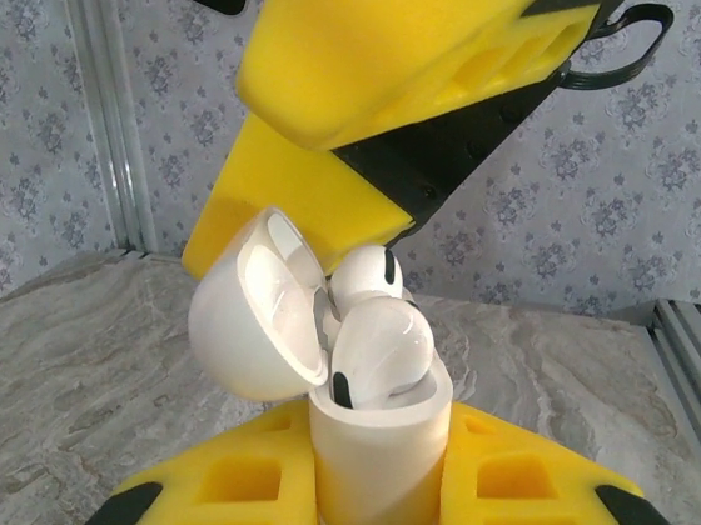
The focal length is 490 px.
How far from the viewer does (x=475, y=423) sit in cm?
7.9

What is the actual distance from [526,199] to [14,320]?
23.13 inches

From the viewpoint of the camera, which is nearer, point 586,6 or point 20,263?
point 586,6

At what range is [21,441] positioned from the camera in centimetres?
38.7

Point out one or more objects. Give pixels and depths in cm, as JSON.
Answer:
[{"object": "case lid", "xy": [257, 313], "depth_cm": 6.1}, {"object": "white charging case", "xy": [379, 438], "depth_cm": 6.4}]

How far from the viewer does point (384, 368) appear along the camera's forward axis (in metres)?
0.07

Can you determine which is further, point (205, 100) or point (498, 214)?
point (205, 100)

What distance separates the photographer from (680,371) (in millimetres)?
483

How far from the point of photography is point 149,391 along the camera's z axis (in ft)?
1.44

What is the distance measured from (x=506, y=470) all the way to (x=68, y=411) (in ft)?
1.44

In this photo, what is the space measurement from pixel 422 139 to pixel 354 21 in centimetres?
8.7

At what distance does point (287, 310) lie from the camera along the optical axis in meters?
0.07

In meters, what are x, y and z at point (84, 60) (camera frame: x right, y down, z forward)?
(-0.338, -0.257, 0.626)

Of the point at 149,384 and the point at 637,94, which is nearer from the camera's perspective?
the point at 149,384

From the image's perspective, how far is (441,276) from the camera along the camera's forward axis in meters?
0.66

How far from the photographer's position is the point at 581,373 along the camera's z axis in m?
0.47

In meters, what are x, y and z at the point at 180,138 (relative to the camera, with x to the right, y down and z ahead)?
(-0.231, -0.170, 0.674)

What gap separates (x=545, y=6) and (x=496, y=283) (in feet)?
1.99
